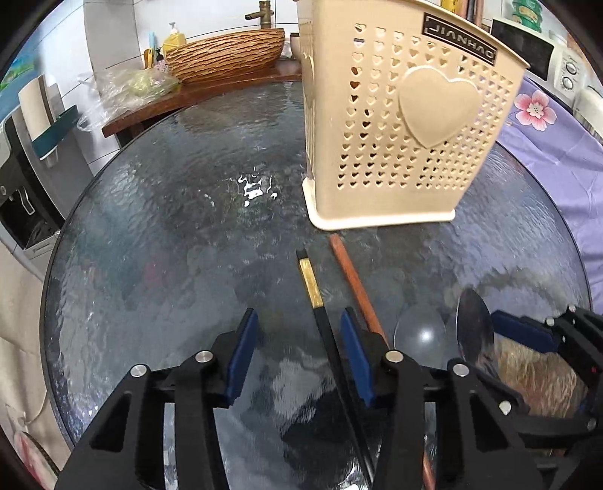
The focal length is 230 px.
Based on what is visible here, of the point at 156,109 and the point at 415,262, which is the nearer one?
the point at 415,262

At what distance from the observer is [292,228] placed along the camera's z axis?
170 millimetres

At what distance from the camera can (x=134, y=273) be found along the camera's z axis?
0.147 m

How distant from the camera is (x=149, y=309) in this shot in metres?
0.131

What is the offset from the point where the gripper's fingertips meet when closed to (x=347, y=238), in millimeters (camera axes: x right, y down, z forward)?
(33, -45, 33)

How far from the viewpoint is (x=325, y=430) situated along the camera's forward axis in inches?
3.70

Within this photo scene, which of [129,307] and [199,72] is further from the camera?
[199,72]

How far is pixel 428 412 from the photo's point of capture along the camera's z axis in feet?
0.307

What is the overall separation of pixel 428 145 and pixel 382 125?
0.033m

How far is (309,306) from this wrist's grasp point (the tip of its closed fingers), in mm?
8

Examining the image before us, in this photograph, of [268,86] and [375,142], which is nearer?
[375,142]

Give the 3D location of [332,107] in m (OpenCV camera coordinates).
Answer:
(0.015, -0.068, 0.092)

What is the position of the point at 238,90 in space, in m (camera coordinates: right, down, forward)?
(-0.139, -0.365, 0.410)

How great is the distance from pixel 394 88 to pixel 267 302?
13.6 cm

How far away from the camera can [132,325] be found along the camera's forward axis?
0.124 meters

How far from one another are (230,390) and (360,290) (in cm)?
9.2

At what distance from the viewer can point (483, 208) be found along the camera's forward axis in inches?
7.50

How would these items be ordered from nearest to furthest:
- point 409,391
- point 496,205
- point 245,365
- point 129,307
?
point 409,391, point 245,365, point 129,307, point 496,205

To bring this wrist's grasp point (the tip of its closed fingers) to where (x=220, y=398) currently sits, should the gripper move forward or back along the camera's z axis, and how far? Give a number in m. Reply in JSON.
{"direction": "back", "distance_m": 0.068}

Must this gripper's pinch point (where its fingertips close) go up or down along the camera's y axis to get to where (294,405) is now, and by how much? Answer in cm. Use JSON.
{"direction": "down", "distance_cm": 4.5}

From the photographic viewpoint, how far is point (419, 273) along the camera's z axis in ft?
0.481

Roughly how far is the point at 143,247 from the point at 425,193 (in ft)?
0.739

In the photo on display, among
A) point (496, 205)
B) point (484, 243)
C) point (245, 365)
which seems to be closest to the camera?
point (245, 365)

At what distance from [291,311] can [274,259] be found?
39 mm

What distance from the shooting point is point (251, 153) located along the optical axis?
0.235 metres

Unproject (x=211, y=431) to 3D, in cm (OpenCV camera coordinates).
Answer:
(-2.5, 4.9, 4.7)

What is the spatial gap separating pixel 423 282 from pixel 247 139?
0.246m
